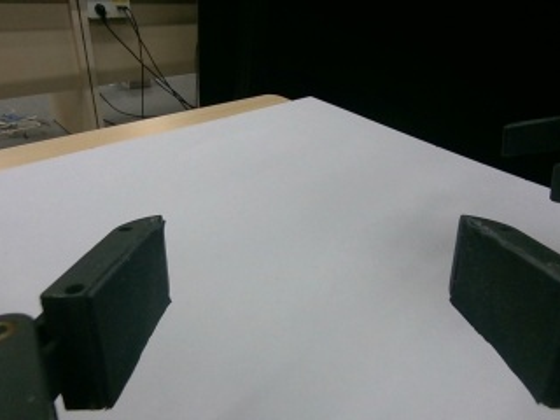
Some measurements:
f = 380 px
how far point column 102, row 363 from point column 240, row 90
Give it in inches. Answer in a sentence. -> A straight line from point column 102, row 363 to point column 240, row 90 would be 59.0 inches long.
In three-dimensional space, how far apart are point column 256, row 216 and point column 405, row 310? Give it in inches. Answer in a sentence. -> The estimated distance from point column 405, row 310 to point column 256, row 216 is 6.2 inches.
Could you tell me how far apart point column 174, row 401 and point column 84, row 153 really are? Give it in inches. Answer in a sentence. -> The actual distance between point column 174, row 401 and point column 84, row 153 is close to 12.8 inches.
closer to camera: point column 256, row 216 or point column 102, row 363? Answer in a sentence. -> Depth-wise, of point column 256, row 216 and point column 102, row 363, the nearer is point column 102, row 363.
Ranking point column 4, row 84 and point column 84, row 153 by distance from the camera, which comes out farther? Answer in a sentence. -> Looking at point column 4, row 84 and point column 84, row 153, the one further back is point column 4, row 84.
